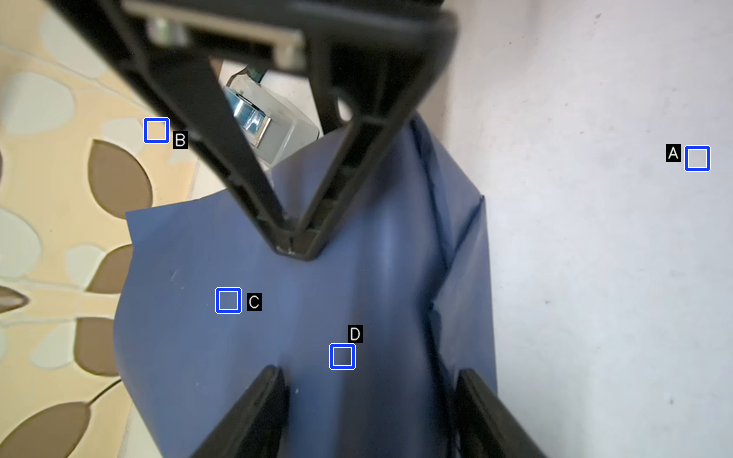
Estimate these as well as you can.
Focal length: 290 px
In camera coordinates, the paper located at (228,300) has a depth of 13.9 centimetres.
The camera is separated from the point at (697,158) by 9.9 centimetres.
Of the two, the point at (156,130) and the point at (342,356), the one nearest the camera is the point at (342,356).
